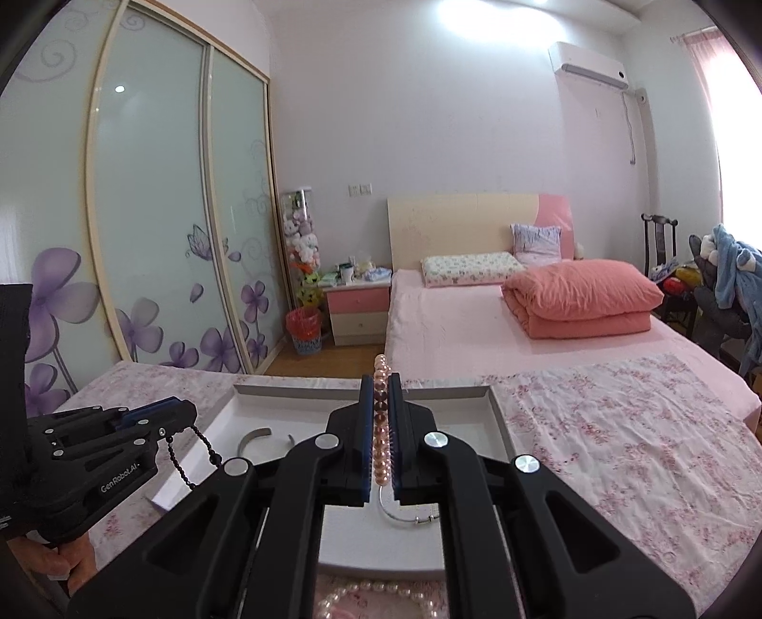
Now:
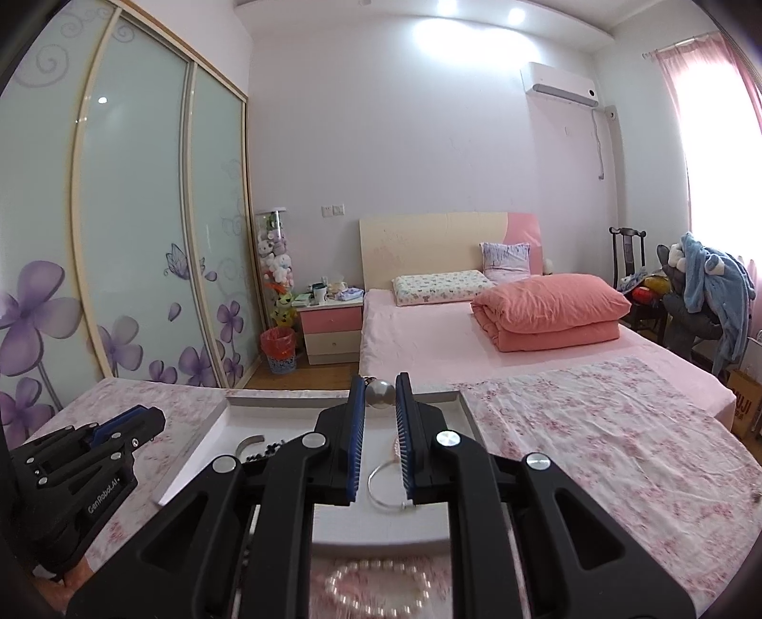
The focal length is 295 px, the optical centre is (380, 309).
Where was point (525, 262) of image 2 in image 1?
[556, 246]
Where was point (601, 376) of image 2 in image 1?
[639, 374]
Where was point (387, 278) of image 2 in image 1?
[416, 258]
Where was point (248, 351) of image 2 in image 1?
[273, 331]
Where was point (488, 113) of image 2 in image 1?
[517, 92]
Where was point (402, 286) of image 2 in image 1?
[431, 267]
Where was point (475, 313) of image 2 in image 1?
[505, 296]
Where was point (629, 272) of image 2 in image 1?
[660, 261]
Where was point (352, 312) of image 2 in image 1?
[379, 293]
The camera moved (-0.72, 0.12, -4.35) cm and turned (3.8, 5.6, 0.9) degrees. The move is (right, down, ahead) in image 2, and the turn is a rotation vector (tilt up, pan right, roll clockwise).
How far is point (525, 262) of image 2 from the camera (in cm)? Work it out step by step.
Match in image 1: (556, 246)
Lens distortion: too large to triangulate
Estimated depth ≈ 208.6 cm
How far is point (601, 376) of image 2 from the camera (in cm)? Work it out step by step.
Match in image 1: (639, 374)
Lens distortion: too large to triangulate
Estimated depth ≈ 37.5 cm
